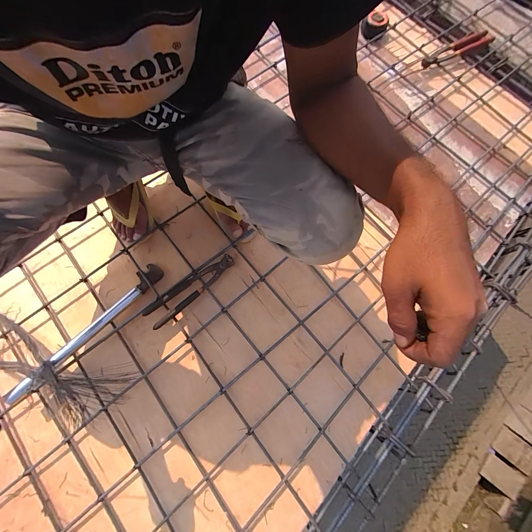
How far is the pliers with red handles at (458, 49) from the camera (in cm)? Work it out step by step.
Edges: (423, 68), (492, 34)
Physical size ≈ 22.6 cm
Apparent size = √((492 - 423)² + (68 - 34)²) = 77 px
Focal length ≈ 260 px
Distance = focal length × physical size / apparent size = 260 × 22.6 / 77 = 76.3 cm
